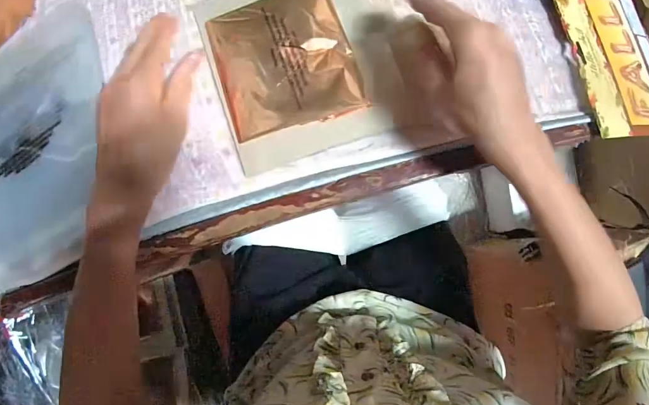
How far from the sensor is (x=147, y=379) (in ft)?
2.242

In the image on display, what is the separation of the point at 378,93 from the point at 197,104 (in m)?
0.168

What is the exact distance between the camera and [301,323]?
454 millimetres

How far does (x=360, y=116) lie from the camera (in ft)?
1.137

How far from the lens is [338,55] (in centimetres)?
34.5

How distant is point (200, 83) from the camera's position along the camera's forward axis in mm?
348

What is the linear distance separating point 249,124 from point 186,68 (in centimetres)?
8.3

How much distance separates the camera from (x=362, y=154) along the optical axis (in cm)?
34.3

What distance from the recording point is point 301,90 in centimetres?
34.0

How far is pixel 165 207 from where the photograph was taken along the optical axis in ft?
1.098

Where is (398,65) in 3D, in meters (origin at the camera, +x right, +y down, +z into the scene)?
(0.071, -0.133, 0.355)

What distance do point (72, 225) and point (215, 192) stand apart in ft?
0.484

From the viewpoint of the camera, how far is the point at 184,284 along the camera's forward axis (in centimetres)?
76.2

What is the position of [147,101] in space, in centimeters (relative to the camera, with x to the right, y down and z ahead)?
(-12.5, -7.6, 25.5)

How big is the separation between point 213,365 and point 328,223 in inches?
16.18

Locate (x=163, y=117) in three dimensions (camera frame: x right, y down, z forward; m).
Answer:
(-0.115, -0.064, 0.261)
